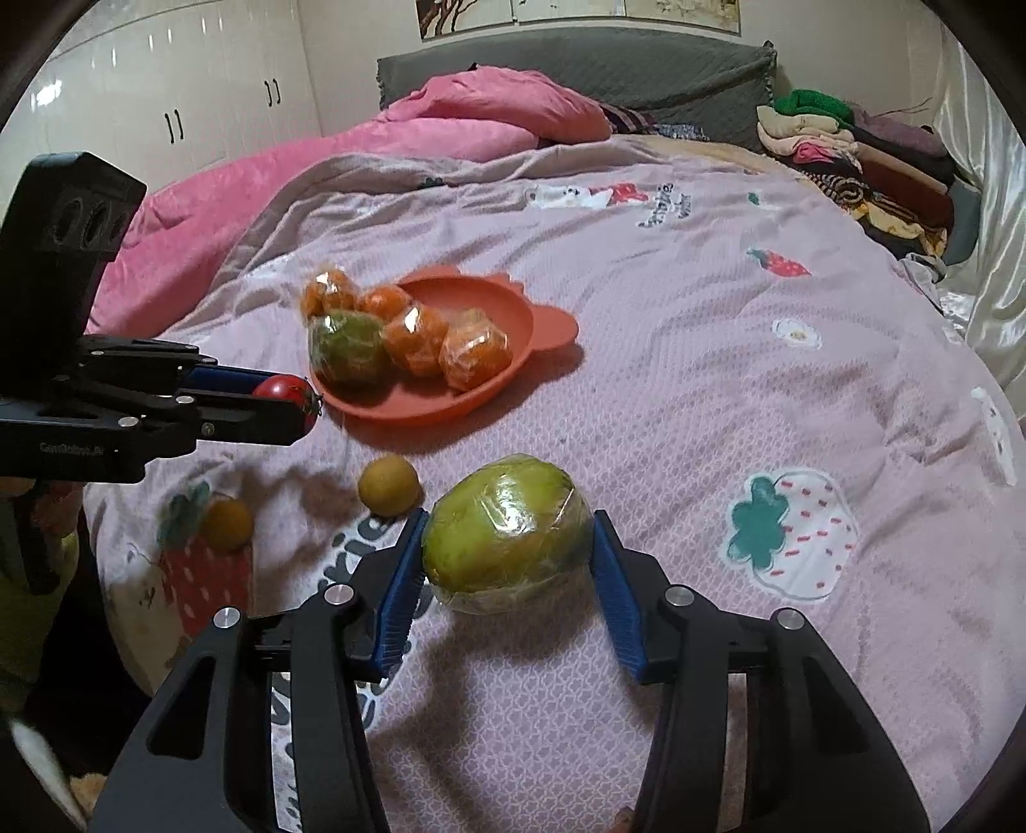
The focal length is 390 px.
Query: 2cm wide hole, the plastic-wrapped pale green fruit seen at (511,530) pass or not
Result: no
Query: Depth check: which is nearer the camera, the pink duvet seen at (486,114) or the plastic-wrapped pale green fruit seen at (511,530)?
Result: the plastic-wrapped pale green fruit
